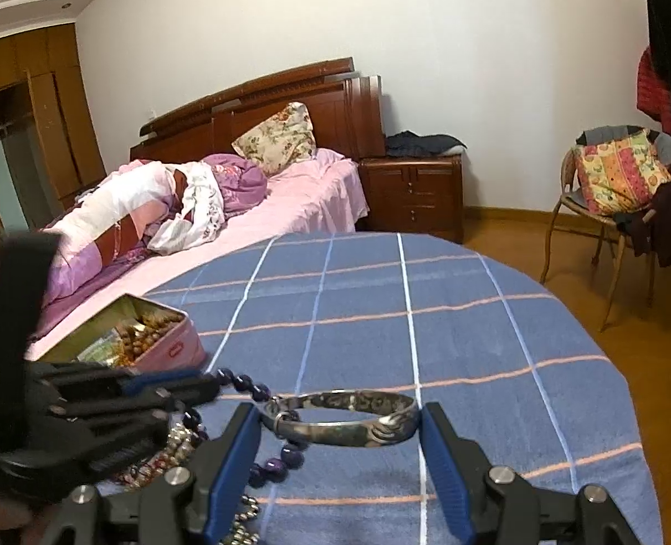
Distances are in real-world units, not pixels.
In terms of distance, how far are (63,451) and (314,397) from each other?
112mm

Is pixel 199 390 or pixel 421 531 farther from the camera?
pixel 199 390

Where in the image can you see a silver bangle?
[346,435]

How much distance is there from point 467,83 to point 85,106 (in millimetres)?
3251

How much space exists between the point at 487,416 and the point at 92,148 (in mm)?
3630

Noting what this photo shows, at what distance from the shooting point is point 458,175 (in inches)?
61.07

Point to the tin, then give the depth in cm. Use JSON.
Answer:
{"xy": [180, 352], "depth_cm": 27.6}

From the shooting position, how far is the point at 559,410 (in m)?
0.175

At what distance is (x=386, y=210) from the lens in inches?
69.35

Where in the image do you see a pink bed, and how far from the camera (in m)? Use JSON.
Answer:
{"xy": [246, 222], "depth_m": 1.162}

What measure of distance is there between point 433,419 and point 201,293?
0.370m

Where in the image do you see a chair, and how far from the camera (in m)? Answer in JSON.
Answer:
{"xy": [568, 171], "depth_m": 1.133}

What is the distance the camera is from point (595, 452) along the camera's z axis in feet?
0.448

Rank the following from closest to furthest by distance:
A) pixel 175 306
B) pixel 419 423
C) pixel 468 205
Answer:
pixel 419 423 → pixel 175 306 → pixel 468 205

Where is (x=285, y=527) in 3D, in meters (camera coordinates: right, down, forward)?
(-0.029, 0.142, 0.150)

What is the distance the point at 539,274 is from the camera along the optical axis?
4.495ft

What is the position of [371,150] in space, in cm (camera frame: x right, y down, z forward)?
(19.2, -66.7, 175.7)

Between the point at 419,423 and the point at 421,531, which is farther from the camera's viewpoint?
the point at 421,531

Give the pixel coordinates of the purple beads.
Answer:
(246, 382)

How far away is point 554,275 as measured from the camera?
4.411ft

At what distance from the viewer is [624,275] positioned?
48.53 inches

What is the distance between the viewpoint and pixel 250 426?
99 mm
